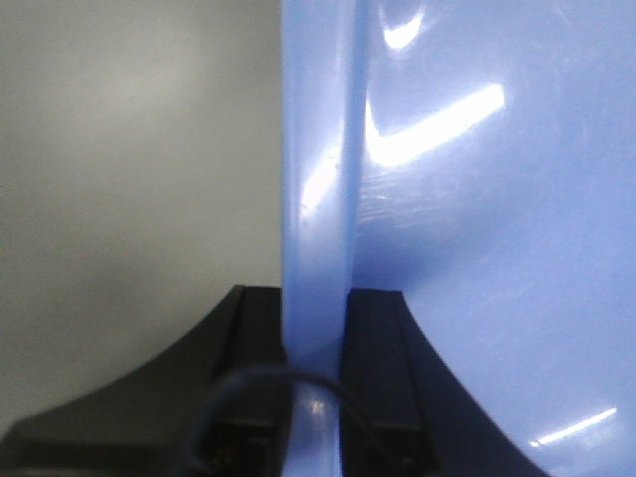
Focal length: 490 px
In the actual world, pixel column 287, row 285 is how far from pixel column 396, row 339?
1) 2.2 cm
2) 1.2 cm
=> 1
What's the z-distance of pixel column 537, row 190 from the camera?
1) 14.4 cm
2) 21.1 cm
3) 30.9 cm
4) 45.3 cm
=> 1
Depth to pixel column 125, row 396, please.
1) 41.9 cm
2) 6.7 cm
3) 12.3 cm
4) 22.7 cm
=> 2
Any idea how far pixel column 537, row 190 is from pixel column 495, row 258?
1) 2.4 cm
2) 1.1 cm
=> 1
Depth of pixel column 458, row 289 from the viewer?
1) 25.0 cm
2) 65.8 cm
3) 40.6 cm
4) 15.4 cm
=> 4
